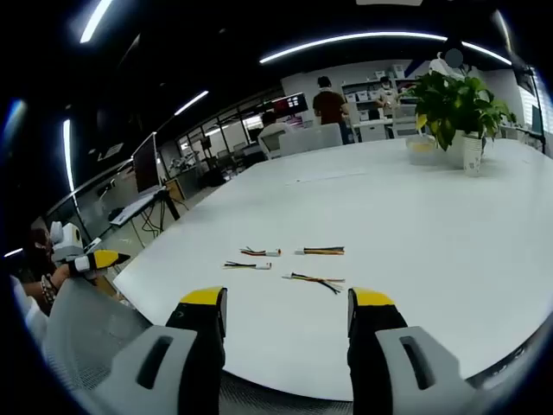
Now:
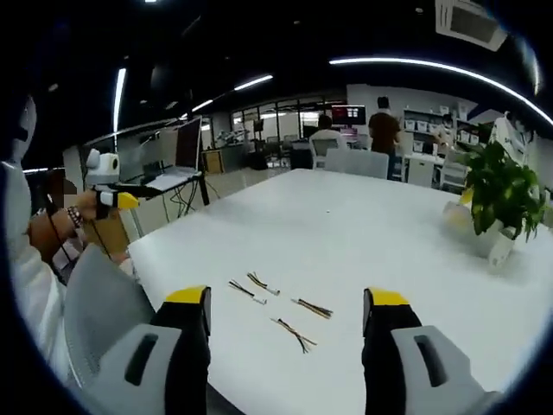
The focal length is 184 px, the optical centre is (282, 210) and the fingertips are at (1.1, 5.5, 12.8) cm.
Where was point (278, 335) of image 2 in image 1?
[296, 288]
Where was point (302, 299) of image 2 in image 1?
[307, 248]
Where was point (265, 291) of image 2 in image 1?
[266, 257]
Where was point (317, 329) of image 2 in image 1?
[336, 267]
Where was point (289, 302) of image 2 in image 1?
[294, 255]
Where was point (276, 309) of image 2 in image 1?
[283, 267]
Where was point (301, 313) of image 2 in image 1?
[311, 260]
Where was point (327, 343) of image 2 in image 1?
[353, 275]
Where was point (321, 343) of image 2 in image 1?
[347, 278]
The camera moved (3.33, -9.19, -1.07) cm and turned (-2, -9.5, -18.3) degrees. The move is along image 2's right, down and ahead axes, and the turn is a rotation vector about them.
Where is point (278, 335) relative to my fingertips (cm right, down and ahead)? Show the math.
In image 1: (296, 288)
Lens distortion: too large to triangulate
Depth by eye: about 24.4 cm
Right of the camera: about -0.6 cm
Down from the camera: about 20.0 cm
Offset = (right, down, depth) - fingertips = (-0.6, 20.0, 24.4) - (1.1, 5.5, 12.8) = (-1.7, 14.5, 11.6) cm
If I closed now, would that point be between the fingertips? no
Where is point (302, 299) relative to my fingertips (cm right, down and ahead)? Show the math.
In image 1: (307, 248)
Lens distortion: too large to triangulate
Depth by eye: about 31.0 cm
Right of the camera: about 3.7 cm
Down from the camera: about 16.5 cm
Offset = (right, down, depth) - fingertips = (3.7, 16.5, 31.0) - (1.1, 5.5, 12.8) = (2.6, 11.0, 18.2) cm
If I closed now, would that point be between the fingertips? no
